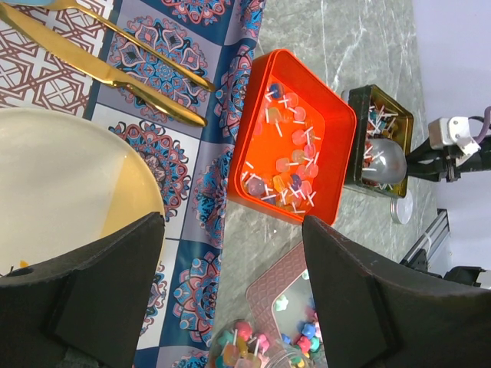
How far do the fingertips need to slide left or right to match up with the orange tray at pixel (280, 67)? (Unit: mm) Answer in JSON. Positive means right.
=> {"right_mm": 48}
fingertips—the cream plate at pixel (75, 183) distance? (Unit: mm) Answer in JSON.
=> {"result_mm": 180}
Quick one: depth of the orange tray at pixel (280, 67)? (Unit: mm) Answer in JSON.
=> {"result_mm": 384}
